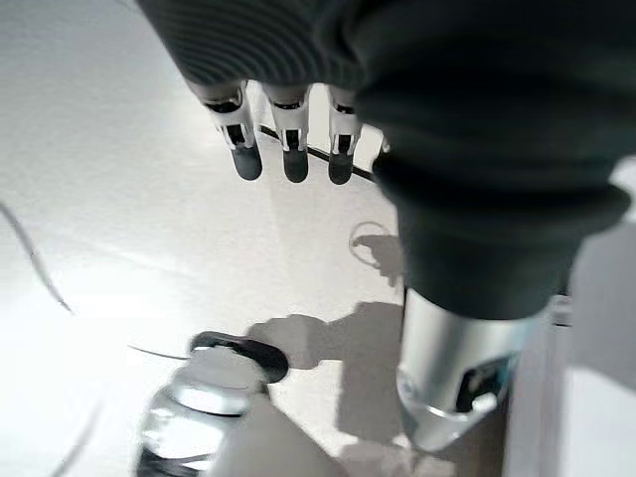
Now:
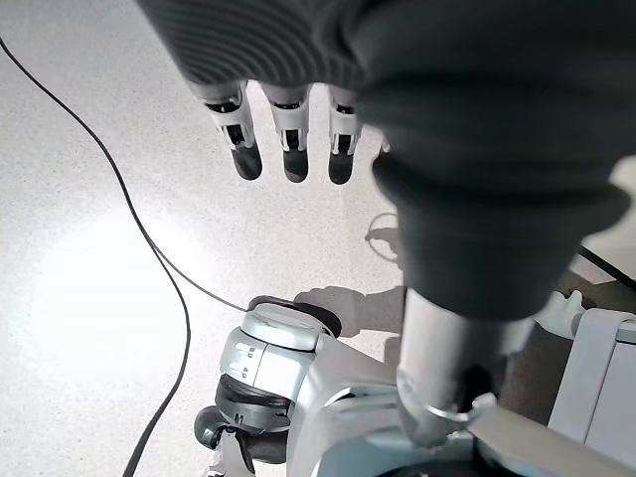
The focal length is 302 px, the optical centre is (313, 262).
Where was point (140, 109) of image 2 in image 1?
[41, 163]
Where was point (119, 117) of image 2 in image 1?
[18, 174]
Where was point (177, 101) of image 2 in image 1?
[83, 151]
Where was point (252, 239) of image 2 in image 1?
[184, 282]
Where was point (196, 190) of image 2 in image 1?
[114, 239]
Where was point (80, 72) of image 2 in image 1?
out of view
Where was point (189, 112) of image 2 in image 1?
[97, 160]
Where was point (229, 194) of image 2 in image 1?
[152, 238]
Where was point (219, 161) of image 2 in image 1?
[136, 206]
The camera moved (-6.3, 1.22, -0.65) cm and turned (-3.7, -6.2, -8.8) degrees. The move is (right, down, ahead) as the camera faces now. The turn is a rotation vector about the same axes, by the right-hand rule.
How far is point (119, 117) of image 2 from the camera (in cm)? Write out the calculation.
In image 1: (18, 174)
Lens distortion: small
Corrected for the turn = (18, 174) rotated by (3.7, 6.2, 8.8) degrees = (86, 122)
Disparity in x = 86 - 119 = -33 px
Pixels from centre = 86 - 313 = -227 px
Depth = (focal length · move right - pixels from centre · move ahead) / disparity = (302 · (-6.3) - (-227) · (-0.65)) / (-33) = (-1902.6 - 147.55) / (-33) = -2050.15 / (-33) = 62.1 cm
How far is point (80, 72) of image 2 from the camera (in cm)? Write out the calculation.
In image 1: out of view, so can't triangulate
Depth ≈ 62.5 cm
